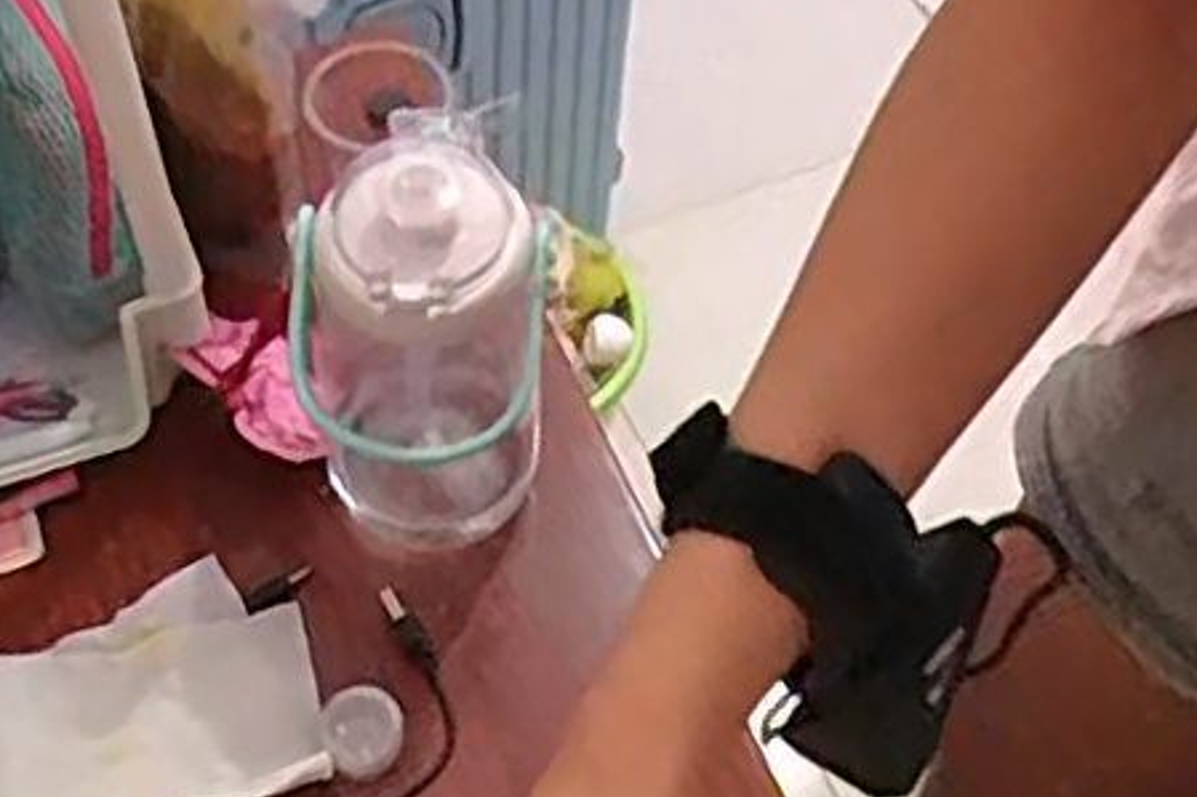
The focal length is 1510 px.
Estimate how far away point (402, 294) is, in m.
0.498
